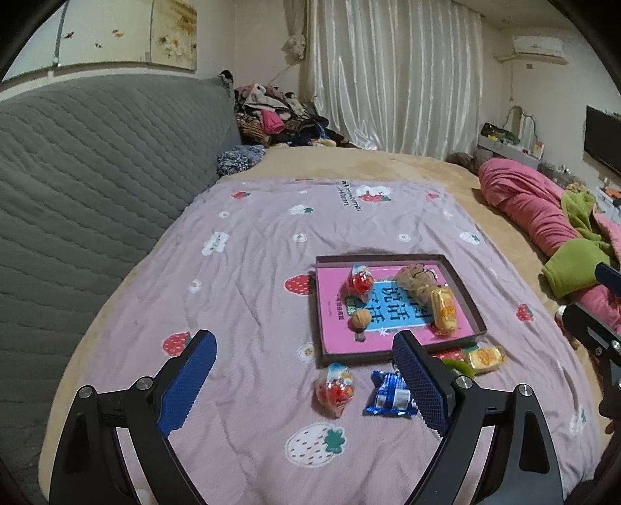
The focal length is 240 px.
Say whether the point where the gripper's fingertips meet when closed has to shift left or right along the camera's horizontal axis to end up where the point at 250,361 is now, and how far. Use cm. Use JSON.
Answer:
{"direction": "left", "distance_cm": 8.6}

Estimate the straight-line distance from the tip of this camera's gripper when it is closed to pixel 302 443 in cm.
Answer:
21.6

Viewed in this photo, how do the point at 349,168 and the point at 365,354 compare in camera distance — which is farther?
the point at 349,168

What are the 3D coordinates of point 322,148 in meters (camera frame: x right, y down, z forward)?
(0.102, -0.780, 1.463)

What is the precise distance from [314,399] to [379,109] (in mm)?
2633

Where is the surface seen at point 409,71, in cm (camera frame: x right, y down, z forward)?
(110.7, -210.9, 177.3)

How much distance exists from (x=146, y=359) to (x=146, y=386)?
0.336 meters

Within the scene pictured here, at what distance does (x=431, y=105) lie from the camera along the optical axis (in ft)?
6.608

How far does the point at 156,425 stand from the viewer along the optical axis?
48 millimetres

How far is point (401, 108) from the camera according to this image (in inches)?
81.07

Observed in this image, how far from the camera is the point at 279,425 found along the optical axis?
260 millimetres

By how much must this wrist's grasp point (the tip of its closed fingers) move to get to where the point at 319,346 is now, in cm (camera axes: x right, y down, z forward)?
(1.9, 9.3, 23.4)

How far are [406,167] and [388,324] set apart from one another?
1113mm

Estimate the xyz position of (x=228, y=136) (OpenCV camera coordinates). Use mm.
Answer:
(-472, -771, 1229)

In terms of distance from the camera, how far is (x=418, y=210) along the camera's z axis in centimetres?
71.1

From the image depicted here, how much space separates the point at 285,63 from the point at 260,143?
1.300m

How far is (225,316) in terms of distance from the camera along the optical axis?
1.321 feet

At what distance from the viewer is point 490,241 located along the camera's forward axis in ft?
1.895

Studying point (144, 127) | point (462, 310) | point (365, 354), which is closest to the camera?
point (365, 354)

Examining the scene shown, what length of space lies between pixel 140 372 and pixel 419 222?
75.5cm

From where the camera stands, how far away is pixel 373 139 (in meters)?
2.197

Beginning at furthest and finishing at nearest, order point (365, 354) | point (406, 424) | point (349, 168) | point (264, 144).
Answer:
1. point (264, 144)
2. point (349, 168)
3. point (365, 354)
4. point (406, 424)

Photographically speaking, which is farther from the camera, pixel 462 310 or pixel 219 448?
pixel 462 310

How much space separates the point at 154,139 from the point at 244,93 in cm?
137.4

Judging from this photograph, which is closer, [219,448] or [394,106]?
[219,448]

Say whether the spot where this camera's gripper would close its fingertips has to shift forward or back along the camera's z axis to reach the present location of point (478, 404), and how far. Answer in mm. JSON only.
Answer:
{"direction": "back", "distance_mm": 77}

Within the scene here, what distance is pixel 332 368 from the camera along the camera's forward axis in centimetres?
29.7
